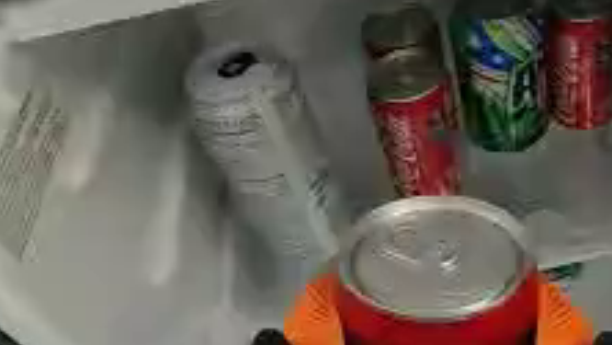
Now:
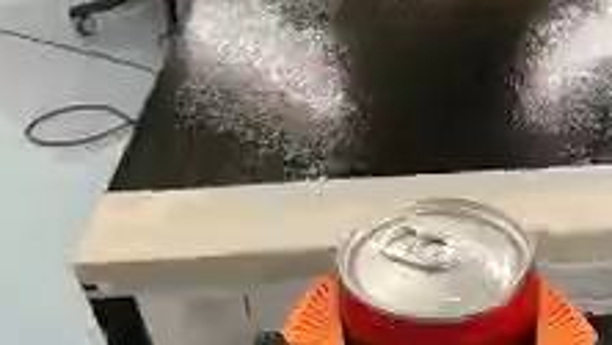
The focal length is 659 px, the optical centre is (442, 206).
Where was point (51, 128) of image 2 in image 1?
hidden
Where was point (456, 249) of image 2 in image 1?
moved
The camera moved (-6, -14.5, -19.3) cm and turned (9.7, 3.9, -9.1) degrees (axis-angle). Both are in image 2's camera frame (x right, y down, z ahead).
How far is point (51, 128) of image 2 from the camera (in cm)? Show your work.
In image 1: hidden, so can't triangulate
Depth ≈ 177.2 cm
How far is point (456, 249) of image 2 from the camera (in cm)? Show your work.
In image 1: it moved, so can't triangulate
Depth ≈ 18.3 cm
